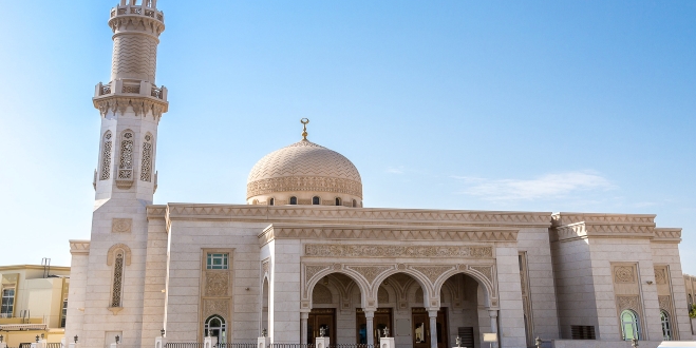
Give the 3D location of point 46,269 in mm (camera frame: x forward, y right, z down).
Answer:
(51948, -24806, 7900)

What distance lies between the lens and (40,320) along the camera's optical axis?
4593 cm

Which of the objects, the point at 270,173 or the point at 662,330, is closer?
the point at 662,330

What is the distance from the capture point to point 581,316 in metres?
26.4

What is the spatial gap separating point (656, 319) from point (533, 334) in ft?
16.5

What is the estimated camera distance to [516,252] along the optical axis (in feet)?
82.3

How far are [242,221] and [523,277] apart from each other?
12.6 m

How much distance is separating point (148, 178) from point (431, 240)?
1364 centimetres

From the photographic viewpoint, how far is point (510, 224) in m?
28.8

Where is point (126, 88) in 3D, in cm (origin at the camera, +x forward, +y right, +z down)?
(2984, -1049, -406)

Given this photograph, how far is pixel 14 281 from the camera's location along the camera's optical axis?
4892 centimetres

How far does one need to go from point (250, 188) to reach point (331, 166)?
443cm

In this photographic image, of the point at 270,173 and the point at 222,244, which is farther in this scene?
the point at 270,173

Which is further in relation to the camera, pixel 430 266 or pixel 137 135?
pixel 137 135

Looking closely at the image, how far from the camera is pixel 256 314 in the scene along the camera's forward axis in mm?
26305

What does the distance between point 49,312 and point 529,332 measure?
114ft

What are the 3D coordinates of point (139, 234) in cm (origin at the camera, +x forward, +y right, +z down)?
(2808, -927, 272)

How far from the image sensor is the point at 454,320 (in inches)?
1080

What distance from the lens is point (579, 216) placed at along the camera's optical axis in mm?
28748

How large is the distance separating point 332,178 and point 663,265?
1605cm

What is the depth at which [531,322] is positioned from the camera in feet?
88.5
